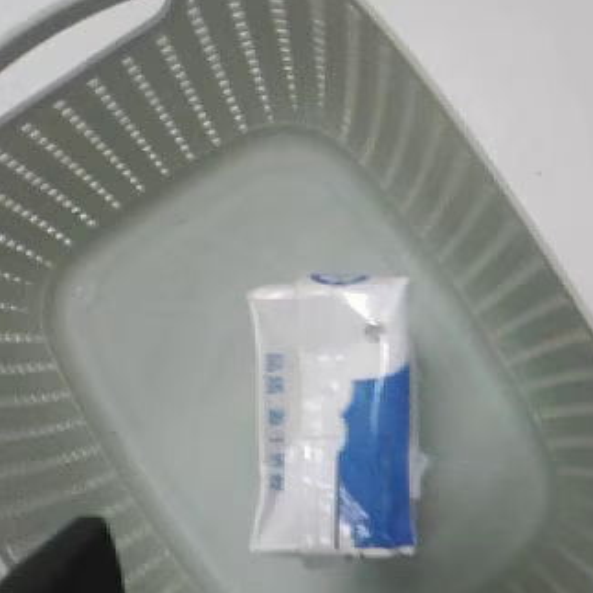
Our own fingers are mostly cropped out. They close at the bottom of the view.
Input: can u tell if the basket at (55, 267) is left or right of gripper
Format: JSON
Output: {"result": "left"}
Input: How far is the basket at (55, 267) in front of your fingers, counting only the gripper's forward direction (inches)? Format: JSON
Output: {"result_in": 8.4}
